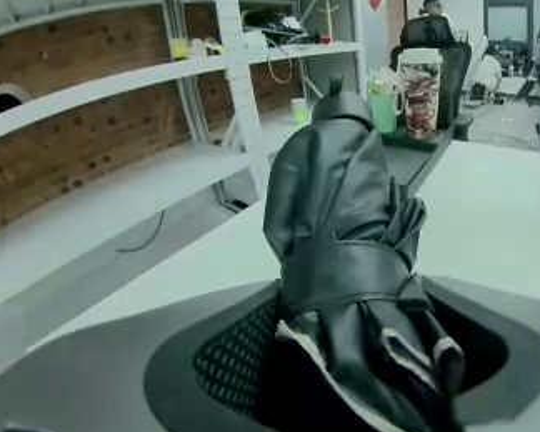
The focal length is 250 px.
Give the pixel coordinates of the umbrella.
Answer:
(339,234)

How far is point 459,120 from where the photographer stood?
2.956 ft

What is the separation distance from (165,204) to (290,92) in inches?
57.29

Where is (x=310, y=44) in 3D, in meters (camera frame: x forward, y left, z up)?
(1.100, -0.170, 0.881)

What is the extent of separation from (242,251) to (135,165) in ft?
4.052

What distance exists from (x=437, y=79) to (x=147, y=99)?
4.731 ft

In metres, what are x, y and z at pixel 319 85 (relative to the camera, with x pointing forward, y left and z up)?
(1.806, -0.356, 1.032)

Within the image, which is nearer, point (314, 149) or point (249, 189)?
point (314, 149)

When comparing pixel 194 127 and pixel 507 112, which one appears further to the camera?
pixel 507 112

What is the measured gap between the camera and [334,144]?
109mm

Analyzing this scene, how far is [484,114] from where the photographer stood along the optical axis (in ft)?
8.579

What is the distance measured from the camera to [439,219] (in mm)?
292

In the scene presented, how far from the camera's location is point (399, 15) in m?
2.613

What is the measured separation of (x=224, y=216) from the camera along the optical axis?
5.144 ft

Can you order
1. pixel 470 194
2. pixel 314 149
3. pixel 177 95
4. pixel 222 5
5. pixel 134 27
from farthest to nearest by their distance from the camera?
pixel 177 95 > pixel 134 27 > pixel 222 5 > pixel 470 194 > pixel 314 149

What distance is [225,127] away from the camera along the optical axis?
1.621 metres

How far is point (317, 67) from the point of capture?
1727 millimetres

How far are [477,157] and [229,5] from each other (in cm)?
101.3
